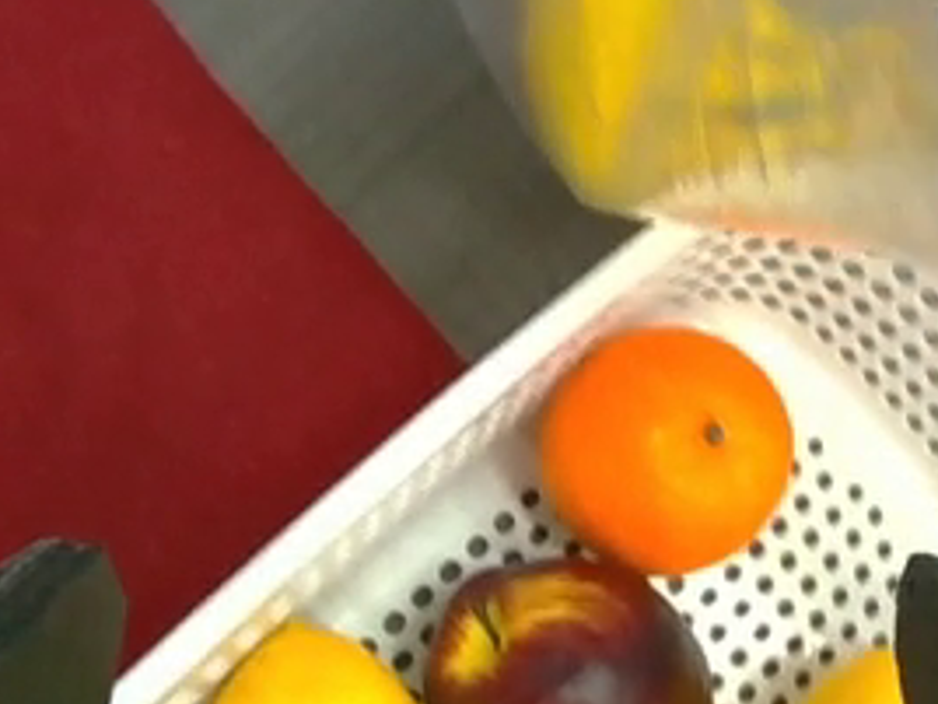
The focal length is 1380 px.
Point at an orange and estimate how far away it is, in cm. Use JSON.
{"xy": [670, 446], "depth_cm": 38.9}
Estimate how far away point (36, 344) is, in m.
0.388
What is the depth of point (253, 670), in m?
0.371
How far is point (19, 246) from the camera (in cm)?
39.2
